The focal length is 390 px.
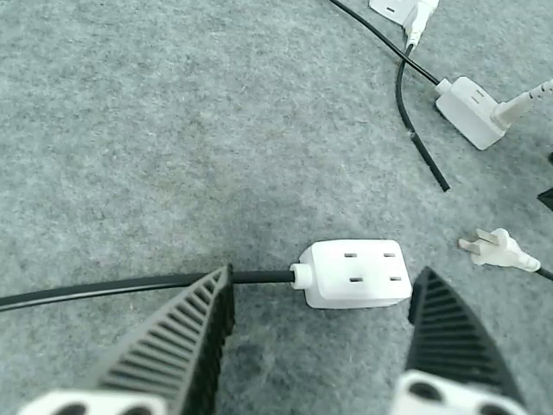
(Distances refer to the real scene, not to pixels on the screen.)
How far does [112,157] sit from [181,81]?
6.5 cm

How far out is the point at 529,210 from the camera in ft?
0.870

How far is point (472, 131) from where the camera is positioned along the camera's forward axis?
0.273 m

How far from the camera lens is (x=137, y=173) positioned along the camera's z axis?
0.189 m

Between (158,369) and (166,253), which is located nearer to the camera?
(158,369)

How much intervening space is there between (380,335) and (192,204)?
0.112 metres

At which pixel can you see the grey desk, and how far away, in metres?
(130, 130), 0.199 metres

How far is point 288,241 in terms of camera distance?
0.197 metres

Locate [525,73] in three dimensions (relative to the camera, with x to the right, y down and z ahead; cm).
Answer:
(22.7, -12.3, 35.2)

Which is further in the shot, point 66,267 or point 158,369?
point 66,267

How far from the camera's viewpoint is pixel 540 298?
0.760 feet

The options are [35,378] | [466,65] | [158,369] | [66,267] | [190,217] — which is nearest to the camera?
[158,369]

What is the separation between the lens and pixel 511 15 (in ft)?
1.320

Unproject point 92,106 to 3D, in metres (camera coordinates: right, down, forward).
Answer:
(-0.093, -0.052, 0.199)

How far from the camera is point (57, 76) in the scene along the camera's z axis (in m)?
0.201

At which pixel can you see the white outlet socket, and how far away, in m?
(354, 275), 0.178 m

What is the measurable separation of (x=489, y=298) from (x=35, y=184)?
23.9 cm

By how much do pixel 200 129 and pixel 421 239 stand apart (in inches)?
5.50

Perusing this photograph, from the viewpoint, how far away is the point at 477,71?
32.9cm
